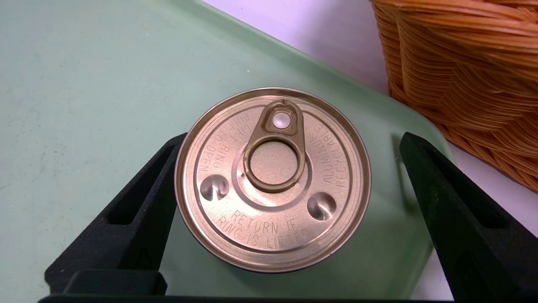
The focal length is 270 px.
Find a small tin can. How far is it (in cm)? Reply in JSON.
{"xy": [273, 176], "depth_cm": 9.1}
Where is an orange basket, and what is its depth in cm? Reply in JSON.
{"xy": [460, 43], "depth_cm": 6.1}
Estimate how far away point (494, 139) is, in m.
0.118
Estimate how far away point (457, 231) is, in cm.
7.8
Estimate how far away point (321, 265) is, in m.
0.120
